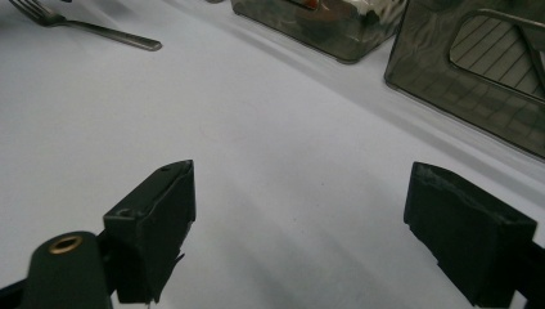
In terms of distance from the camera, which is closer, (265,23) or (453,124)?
(453,124)

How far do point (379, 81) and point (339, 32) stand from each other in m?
0.046

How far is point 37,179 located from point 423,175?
20.1 cm

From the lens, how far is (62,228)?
0.467 feet

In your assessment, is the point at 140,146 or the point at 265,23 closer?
the point at 140,146

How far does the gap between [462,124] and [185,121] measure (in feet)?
0.580

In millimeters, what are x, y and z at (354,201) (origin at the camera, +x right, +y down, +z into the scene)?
(42, 24, 143)

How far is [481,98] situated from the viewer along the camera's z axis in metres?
0.158

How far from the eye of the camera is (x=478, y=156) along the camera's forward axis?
15.7 cm

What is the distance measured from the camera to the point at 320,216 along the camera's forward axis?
139mm

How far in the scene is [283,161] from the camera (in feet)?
0.530

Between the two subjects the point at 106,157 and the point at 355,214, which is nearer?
the point at 355,214

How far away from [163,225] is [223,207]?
0.246ft

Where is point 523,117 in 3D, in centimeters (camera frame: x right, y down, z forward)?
(13.4, -2.0, 14.8)

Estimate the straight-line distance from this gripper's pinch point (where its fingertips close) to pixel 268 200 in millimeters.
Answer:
40

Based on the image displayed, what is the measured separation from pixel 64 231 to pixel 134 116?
0.277ft

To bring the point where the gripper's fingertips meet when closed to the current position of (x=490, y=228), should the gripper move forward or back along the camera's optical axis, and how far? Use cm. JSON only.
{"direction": "back", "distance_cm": 4.9}

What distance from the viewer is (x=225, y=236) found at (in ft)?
0.444

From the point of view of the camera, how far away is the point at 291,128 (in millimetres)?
178

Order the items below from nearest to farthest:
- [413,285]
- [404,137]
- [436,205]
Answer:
[436,205], [413,285], [404,137]

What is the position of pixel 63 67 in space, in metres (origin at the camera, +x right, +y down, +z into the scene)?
(-0.179, -0.075, 0.238)

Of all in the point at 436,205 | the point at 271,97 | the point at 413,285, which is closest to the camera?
the point at 436,205

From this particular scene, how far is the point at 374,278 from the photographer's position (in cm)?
12.0

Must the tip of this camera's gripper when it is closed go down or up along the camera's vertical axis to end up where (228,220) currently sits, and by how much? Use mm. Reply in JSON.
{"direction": "down", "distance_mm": 27}

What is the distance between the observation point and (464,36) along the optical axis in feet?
0.757

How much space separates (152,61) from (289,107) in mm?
132

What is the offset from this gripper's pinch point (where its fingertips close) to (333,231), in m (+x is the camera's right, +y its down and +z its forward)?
(0.021, 0.030, 0.022)
